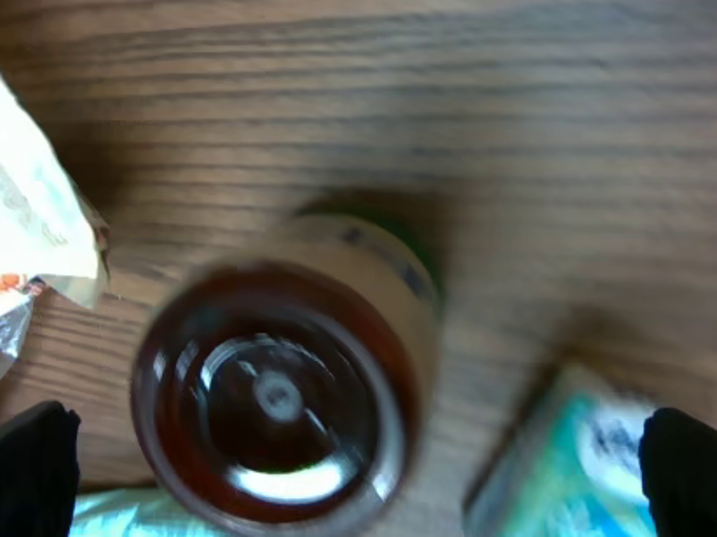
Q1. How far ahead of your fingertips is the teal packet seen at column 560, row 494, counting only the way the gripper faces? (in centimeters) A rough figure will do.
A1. 5 cm

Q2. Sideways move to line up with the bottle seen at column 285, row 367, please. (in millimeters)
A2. left: 17 mm

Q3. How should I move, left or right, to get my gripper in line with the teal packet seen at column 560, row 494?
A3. right

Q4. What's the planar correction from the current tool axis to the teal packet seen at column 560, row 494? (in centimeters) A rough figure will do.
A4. right: 6 cm and down: 7 cm

